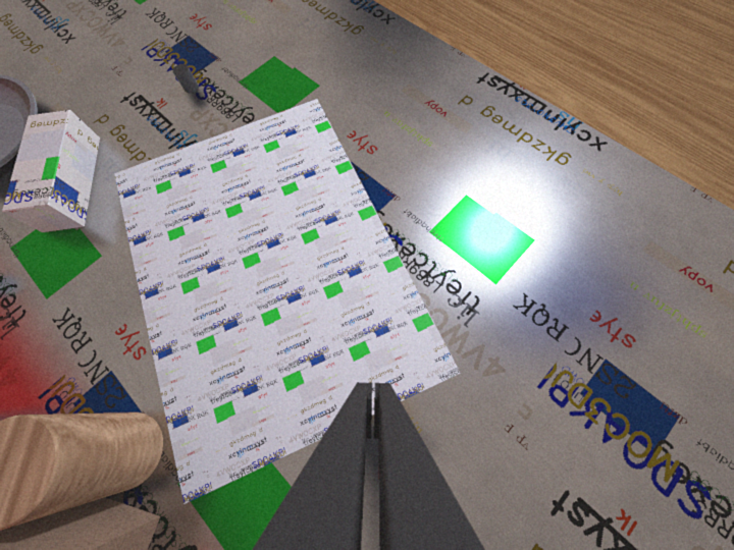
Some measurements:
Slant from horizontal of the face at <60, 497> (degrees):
90°
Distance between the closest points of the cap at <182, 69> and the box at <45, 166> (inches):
4 inches
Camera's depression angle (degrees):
69°
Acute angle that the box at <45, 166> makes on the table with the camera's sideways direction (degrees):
83°
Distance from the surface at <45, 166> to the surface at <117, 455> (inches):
10 inches
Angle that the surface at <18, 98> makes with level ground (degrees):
28°
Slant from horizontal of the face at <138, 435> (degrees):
90°
